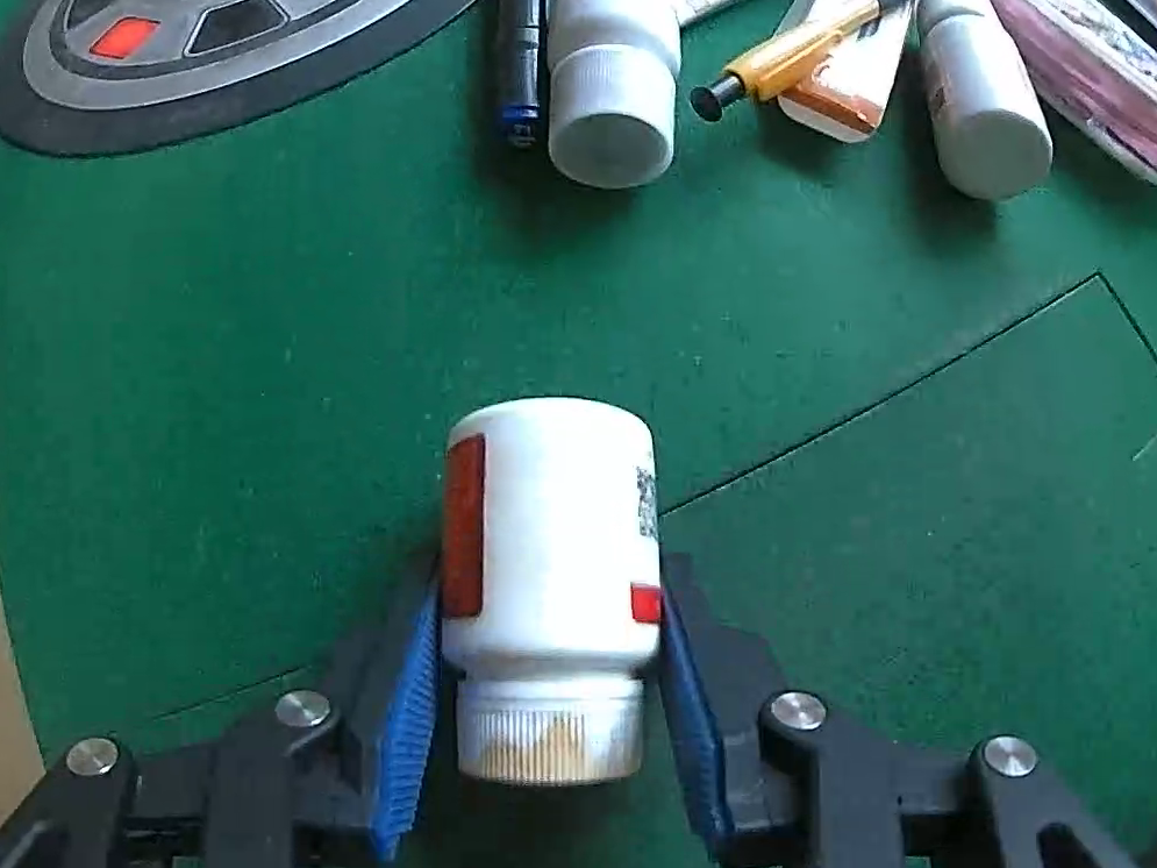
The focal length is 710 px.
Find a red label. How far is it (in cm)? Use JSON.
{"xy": [465, 528], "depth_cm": 10.4}
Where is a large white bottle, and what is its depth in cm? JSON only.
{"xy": [612, 51], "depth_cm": 15.1}
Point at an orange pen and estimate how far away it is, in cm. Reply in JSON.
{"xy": [820, 40], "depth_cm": 16.9}
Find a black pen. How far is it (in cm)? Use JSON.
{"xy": [520, 11], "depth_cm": 18.6}
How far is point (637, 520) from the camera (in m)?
0.106
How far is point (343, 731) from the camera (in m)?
0.075
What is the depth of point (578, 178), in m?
0.166
